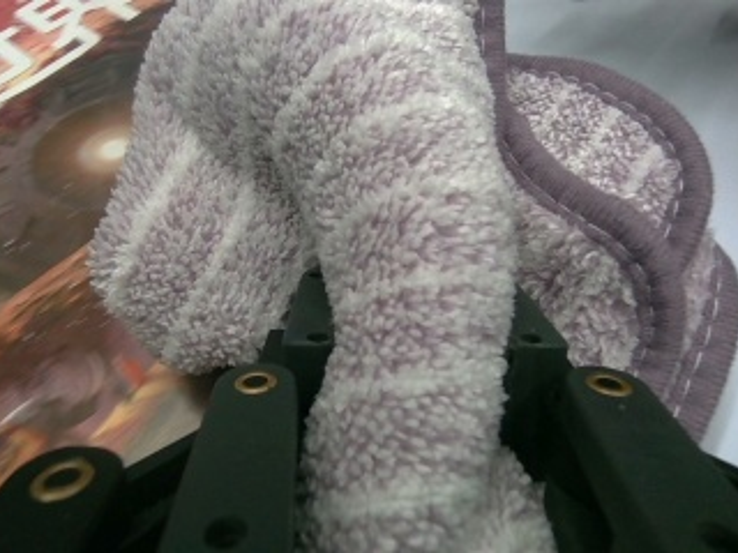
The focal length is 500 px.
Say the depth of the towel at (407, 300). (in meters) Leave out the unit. 0.061
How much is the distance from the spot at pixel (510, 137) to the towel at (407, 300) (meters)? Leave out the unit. 0.067
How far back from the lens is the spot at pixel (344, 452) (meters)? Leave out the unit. 0.060
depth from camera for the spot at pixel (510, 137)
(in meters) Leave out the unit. 0.113
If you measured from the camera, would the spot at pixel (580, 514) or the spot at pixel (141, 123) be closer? spot at pixel (580, 514)
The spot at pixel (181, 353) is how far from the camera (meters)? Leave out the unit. 0.091
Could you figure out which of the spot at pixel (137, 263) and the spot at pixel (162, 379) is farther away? spot at pixel (162, 379)
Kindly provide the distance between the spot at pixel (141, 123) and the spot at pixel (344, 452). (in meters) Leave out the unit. 0.072
